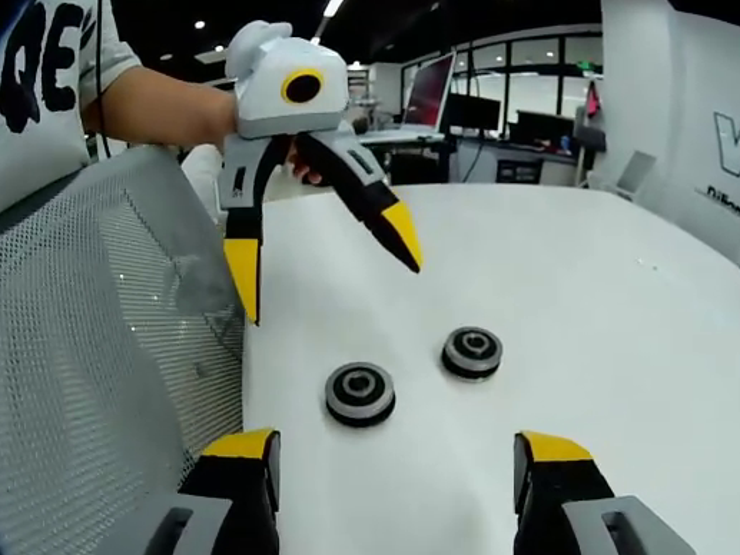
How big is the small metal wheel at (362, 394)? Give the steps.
Real span ≈ 4.1 cm
Endpoints: (325, 394), (394, 394)
Span in the image = 394 - 325 = 69 px
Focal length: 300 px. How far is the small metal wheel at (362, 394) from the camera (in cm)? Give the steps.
Depth = focal length * real span / span in the image = 300 * 4.1 / 69 = 17.8 cm
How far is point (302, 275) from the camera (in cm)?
31.7
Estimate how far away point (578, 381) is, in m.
0.20
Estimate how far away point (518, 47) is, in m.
2.71
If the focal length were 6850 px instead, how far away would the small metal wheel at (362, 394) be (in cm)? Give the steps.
Depth = focal length * real span / span in the image = 6850 * 4.1 / 69 = 407.0 cm
